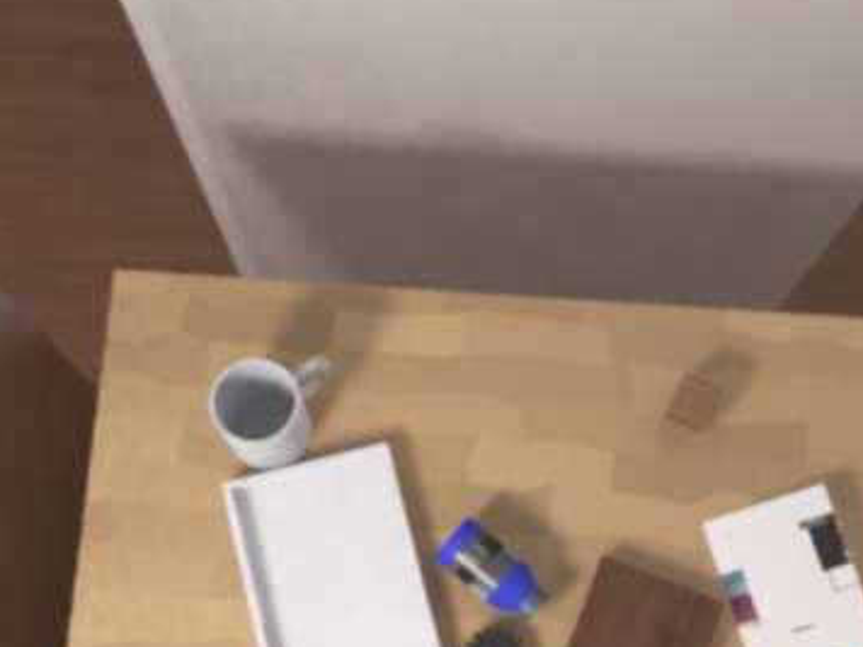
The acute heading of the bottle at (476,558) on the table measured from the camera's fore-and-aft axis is 48°.
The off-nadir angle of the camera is 18°.
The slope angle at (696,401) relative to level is 1°.
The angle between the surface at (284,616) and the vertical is 90°.
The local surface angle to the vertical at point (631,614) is 90°.
